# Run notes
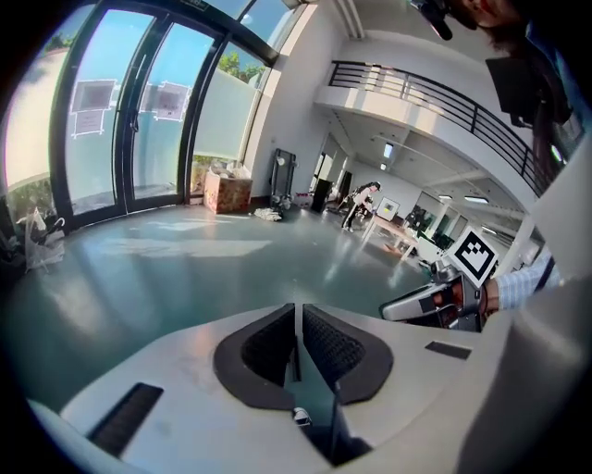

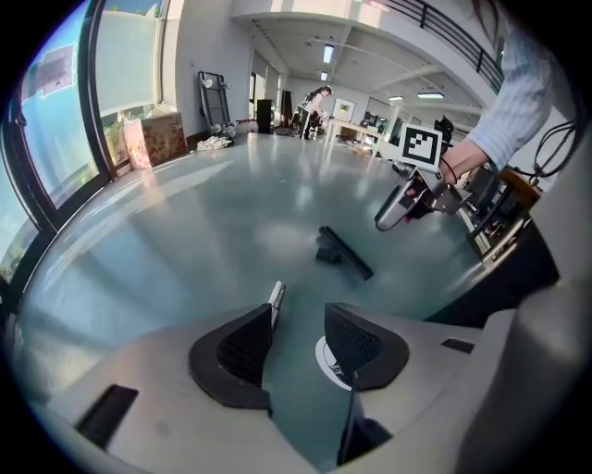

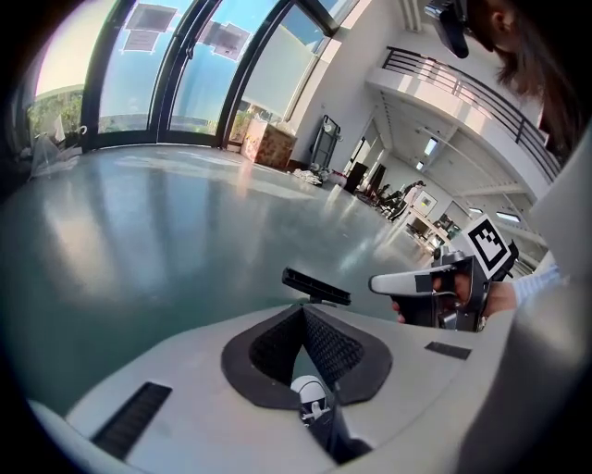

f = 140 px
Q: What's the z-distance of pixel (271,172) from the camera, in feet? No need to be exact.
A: Around 5 ft
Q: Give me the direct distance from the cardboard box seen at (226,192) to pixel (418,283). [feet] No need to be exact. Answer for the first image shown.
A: Around 10 ft
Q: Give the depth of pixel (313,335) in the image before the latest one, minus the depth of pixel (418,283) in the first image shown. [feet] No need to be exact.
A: -5 ft
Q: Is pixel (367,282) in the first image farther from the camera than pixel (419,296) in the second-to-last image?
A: Yes
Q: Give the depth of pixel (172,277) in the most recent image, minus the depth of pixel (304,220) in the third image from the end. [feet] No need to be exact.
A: -7 ft
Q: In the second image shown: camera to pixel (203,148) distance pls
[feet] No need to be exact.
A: Around 4 ft
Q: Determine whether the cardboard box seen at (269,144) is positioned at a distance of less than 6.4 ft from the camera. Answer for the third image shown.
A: Yes
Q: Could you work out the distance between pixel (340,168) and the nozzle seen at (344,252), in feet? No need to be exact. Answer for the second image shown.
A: Around 4 ft
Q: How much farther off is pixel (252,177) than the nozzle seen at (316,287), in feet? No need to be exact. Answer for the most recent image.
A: Around 2 ft
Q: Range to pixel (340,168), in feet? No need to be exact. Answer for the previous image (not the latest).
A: Around 4 ft
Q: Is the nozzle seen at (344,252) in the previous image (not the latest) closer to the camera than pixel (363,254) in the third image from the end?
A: Yes
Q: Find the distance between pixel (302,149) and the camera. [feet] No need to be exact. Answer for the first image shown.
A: Around 9 ft
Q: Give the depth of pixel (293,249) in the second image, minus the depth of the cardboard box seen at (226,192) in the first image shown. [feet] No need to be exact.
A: -4 ft
